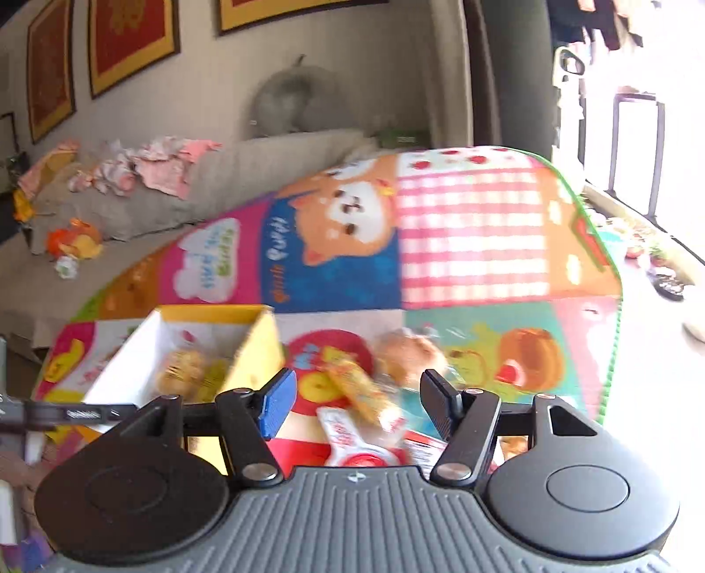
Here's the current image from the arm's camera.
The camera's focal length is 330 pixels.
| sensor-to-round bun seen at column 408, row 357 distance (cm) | 31.4 |
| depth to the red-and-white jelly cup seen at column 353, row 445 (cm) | 26.2 |
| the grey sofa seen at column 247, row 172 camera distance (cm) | 101.4 |
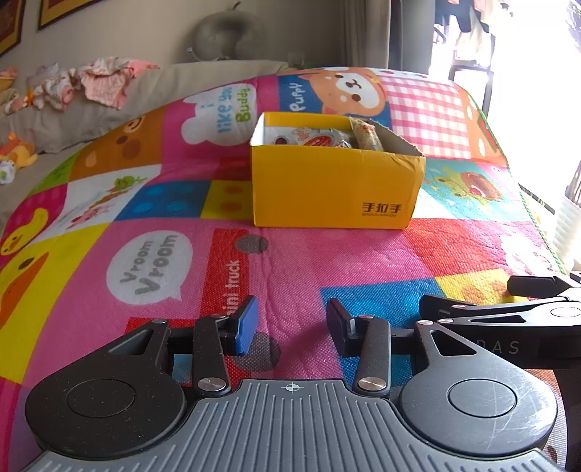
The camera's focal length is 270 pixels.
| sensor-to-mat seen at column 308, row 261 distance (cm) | 21.4 |
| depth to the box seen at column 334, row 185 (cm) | 22.9 |
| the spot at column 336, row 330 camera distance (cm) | 11.9 |
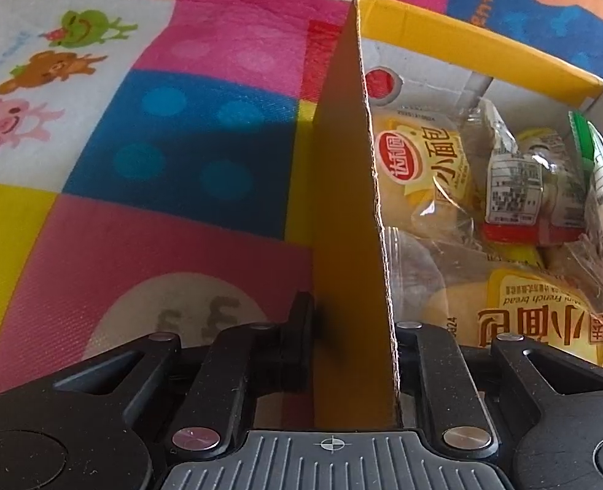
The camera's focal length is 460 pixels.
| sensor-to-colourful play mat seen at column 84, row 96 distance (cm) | 21.8 |
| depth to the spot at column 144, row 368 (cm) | 8.1 |
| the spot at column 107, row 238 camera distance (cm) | 17.0 |
